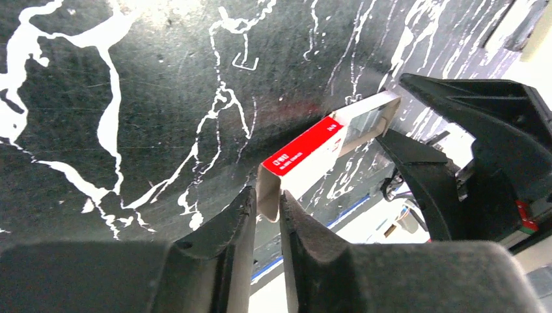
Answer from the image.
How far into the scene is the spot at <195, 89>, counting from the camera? 4.3 inches.
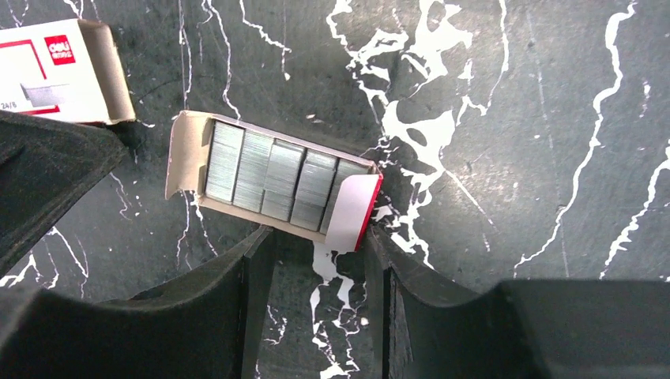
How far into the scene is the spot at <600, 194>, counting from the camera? 5.2 inches.
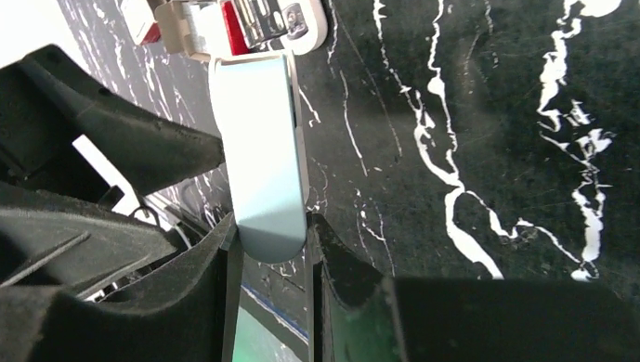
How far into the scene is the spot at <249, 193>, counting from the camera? 5.0 inches.
